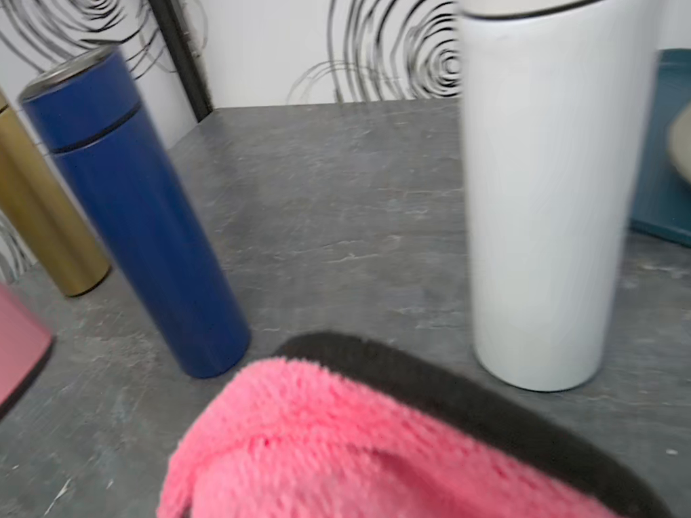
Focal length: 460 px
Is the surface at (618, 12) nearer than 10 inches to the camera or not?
yes
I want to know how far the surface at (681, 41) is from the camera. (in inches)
19.9 inches
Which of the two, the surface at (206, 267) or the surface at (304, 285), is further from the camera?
the surface at (304, 285)
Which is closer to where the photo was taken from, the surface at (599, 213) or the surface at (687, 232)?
the surface at (599, 213)
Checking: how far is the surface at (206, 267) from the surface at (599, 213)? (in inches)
8.5 inches
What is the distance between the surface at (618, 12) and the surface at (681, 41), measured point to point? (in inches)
16.2 inches
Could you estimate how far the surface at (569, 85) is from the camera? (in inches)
7.2 inches
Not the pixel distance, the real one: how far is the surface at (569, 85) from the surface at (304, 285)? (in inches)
9.9 inches
